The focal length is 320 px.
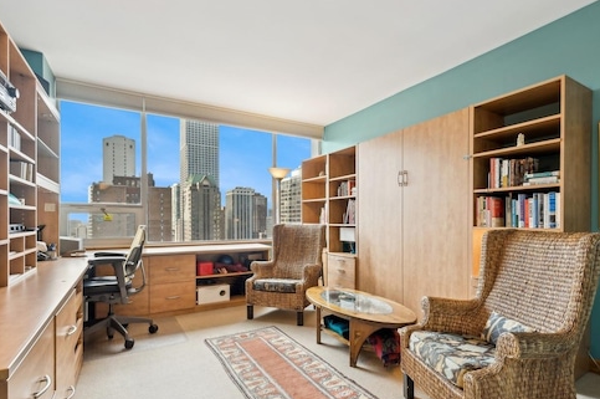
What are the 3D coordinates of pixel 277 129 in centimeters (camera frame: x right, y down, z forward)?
(-34, -111, 545)

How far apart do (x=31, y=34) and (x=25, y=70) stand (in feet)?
2.88

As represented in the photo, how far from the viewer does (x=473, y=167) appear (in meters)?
2.72

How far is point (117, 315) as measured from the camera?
3.64 metres

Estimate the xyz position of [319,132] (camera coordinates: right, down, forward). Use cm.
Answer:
(38, -116, 583)

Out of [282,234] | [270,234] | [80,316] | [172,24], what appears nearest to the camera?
[80,316]

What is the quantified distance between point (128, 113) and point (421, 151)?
3809 mm

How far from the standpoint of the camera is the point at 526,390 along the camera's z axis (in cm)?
141

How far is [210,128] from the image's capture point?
5.12m

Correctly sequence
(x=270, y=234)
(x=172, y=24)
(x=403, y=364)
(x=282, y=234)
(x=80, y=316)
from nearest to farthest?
(x=403, y=364) → (x=80, y=316) → (x=172, y=24) → (x=282, y=234) → (x=270, y=234)

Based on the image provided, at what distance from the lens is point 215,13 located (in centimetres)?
275

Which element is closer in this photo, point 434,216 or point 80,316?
point 80,316

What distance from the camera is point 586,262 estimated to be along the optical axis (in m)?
1.49

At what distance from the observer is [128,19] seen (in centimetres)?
290

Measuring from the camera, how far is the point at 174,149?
4.86m

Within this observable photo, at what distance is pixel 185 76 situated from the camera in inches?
155

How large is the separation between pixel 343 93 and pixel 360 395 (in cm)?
359

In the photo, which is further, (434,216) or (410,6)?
(434,216)

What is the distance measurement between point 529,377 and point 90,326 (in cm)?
345

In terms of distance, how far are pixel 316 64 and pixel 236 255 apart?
9.14ft

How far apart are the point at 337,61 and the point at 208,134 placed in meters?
2.44

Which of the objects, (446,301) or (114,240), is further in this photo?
(114,240)

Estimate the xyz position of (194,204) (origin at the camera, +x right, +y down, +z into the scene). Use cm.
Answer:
(-154, 10, 494)
